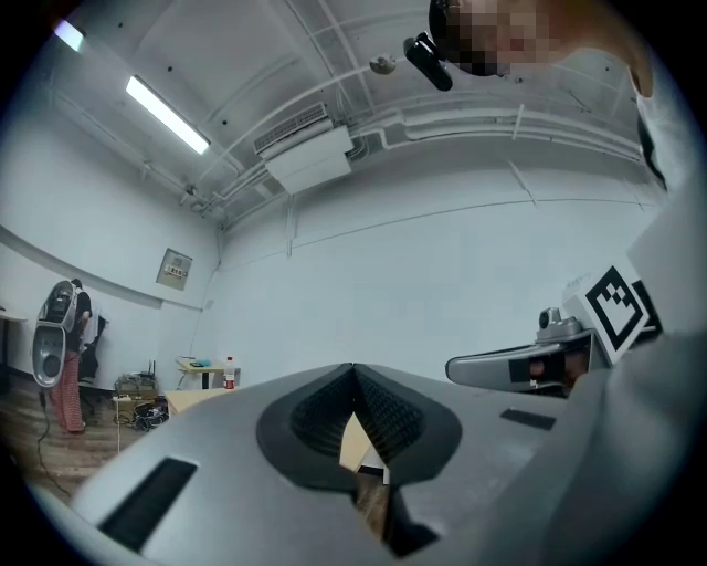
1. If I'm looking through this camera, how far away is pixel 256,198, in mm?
Its depth is about 2349 mm.
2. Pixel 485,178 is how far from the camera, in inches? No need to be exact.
Looks like 51 in.
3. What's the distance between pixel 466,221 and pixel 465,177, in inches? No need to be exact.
The distance is about 24 in.
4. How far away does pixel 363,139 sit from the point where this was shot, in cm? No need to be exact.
It's about 163 cm away.
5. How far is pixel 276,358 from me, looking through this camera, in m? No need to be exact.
1.51 m or so.
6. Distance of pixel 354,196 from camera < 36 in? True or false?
False.
